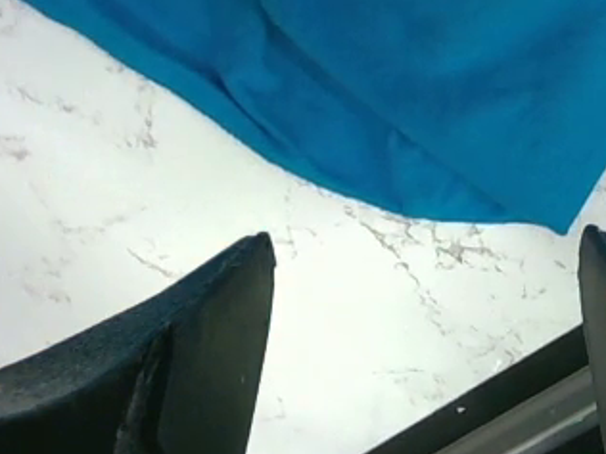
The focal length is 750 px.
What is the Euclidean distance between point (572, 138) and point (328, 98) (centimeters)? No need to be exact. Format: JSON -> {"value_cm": 7}
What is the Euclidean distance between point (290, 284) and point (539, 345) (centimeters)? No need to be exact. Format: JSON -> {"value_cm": 9}
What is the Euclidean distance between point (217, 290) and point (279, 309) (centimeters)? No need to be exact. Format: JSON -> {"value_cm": 16}
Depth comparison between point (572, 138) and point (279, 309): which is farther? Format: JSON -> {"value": "point (279, 309)"}
